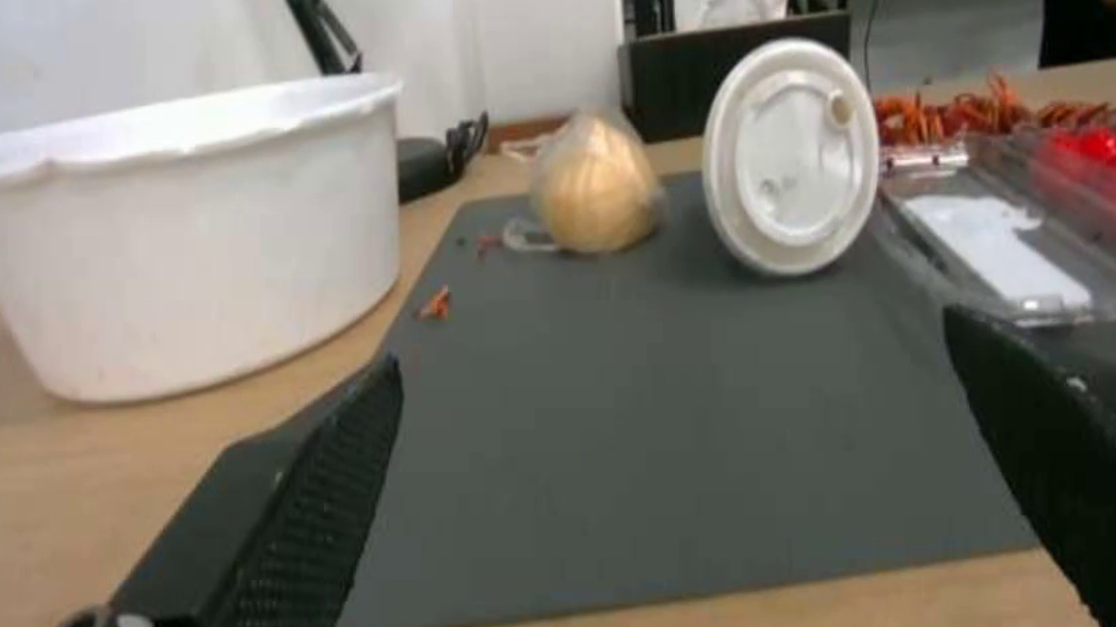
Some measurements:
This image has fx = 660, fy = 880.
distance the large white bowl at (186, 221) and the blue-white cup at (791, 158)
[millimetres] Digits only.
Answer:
278
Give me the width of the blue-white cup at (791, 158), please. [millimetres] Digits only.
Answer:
87
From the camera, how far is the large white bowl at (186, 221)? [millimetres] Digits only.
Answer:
285
